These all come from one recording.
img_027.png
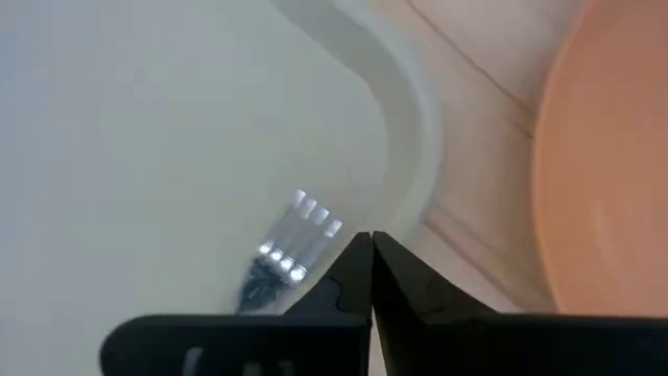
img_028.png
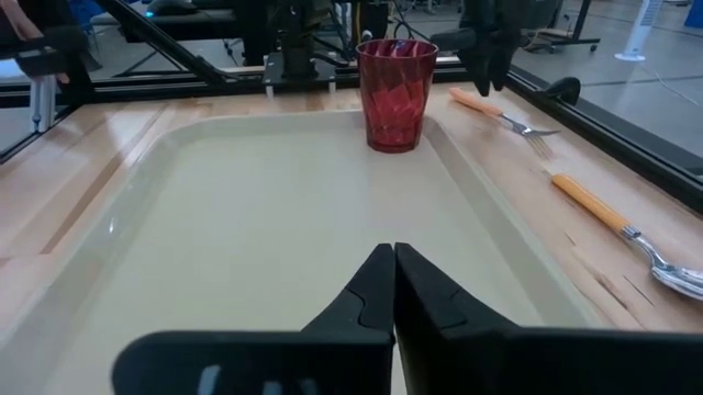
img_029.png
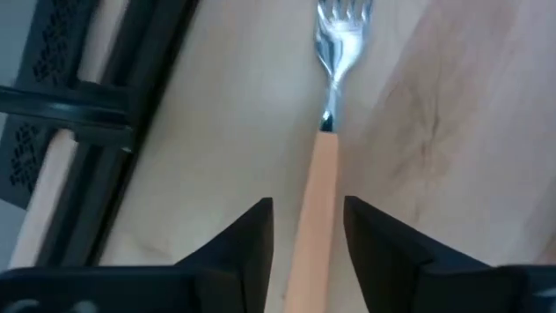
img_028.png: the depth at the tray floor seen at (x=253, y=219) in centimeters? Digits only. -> 34.0
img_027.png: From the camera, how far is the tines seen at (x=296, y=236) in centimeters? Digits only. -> 16.3
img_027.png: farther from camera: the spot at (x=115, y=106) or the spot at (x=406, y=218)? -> spot at (x=115, y=106)
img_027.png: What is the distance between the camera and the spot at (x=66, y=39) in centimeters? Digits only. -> 17.8
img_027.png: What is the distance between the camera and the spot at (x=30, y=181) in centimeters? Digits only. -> 17.9
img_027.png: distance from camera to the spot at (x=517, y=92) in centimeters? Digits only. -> 15.4
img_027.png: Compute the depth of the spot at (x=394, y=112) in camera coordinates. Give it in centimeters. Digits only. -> 15.7
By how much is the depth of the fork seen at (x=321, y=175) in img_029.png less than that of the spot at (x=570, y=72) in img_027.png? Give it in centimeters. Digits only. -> 2.1
